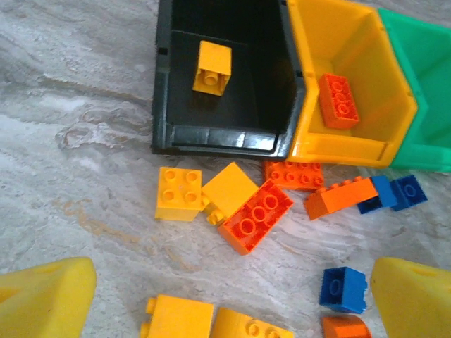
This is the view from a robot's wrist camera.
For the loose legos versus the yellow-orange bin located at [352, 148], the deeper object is the yellow-orange bin.
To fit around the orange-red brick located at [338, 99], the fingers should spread 39 mm.
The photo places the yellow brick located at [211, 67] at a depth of 263 mm.
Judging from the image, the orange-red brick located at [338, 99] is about 69 mm long.
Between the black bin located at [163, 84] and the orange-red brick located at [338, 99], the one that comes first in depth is the black bin.
